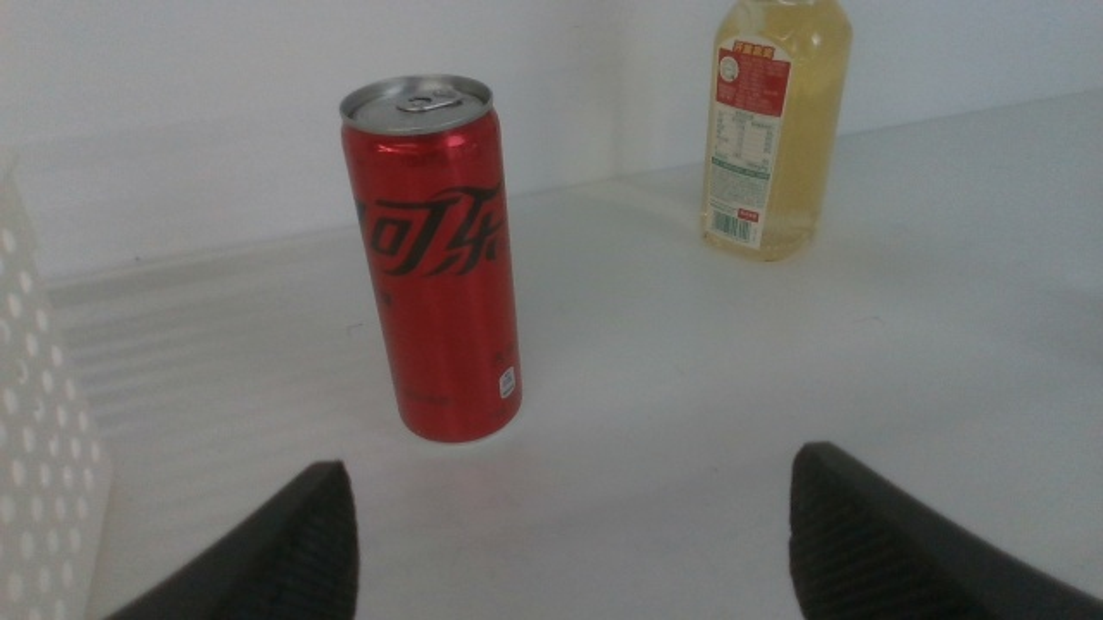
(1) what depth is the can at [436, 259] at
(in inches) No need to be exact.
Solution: It's about 11 in away.
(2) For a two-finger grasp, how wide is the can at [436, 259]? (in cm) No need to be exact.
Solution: Something like 5 cm.
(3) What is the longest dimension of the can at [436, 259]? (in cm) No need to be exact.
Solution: My estimate is 15 cm.
